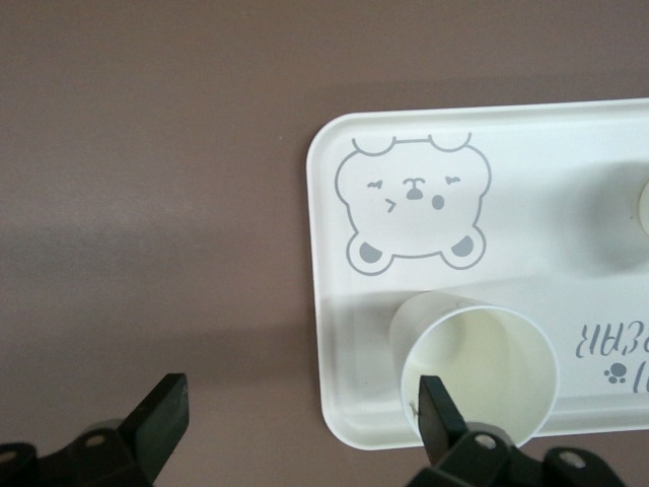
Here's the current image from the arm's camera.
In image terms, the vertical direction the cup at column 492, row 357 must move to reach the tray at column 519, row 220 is up.
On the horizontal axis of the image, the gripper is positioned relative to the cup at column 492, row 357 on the left.
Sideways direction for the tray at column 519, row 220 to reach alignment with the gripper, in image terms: left.
